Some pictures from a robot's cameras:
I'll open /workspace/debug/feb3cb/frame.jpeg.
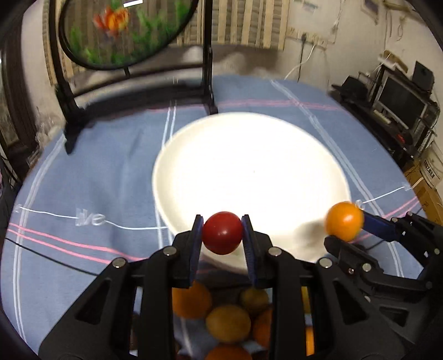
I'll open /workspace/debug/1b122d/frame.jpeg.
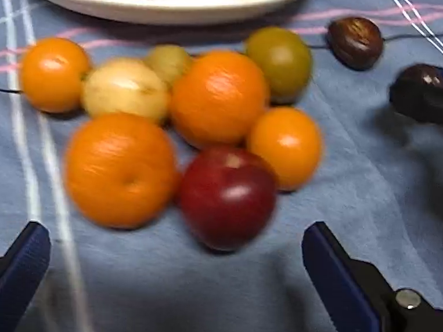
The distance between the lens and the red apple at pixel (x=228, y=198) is 12 centimeters.
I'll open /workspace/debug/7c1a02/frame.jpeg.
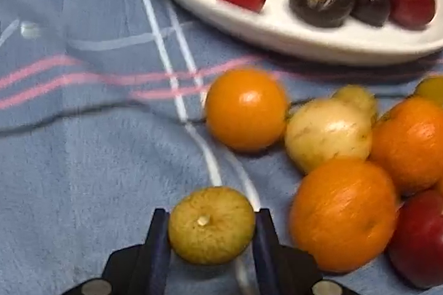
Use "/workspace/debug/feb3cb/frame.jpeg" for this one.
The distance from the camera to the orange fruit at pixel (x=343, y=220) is 11 centimeters.
